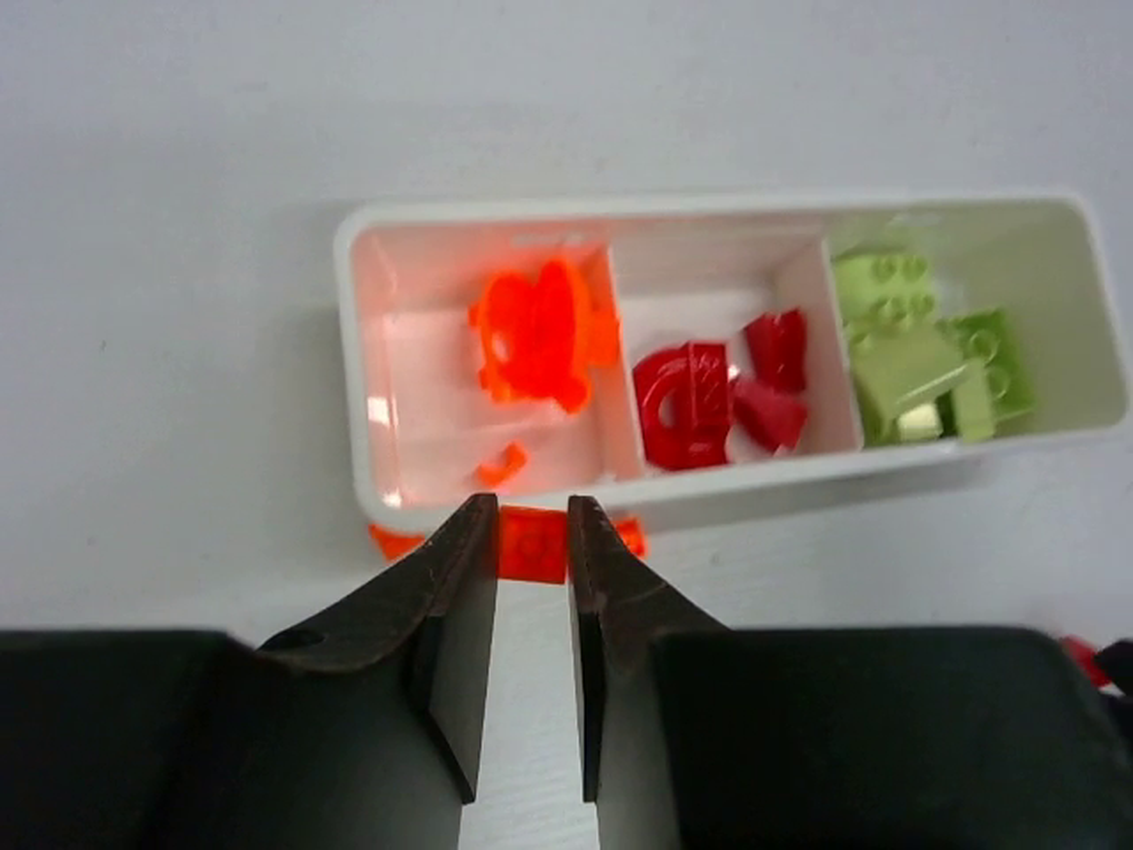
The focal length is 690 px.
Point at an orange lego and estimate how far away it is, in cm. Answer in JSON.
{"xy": [544, 332], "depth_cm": 24.7}
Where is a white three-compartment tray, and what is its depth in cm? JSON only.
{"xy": [691, 266], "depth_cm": 26.8}
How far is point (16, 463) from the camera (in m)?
0.23
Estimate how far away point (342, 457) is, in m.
0.25
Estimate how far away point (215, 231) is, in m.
0.25
